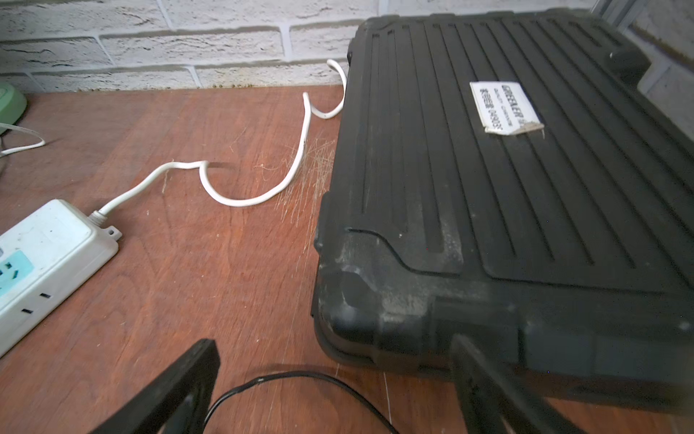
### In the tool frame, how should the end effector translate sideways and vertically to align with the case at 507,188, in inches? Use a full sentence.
The in-plane displacement from the gripper axis to the case at 507,188 amounts to 3.8 in to the right and 1.5 in up.

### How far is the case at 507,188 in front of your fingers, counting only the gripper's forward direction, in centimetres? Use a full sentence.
Along where the gripper points, the separation between its tips and the case at 507,188 is 7.1 cm.

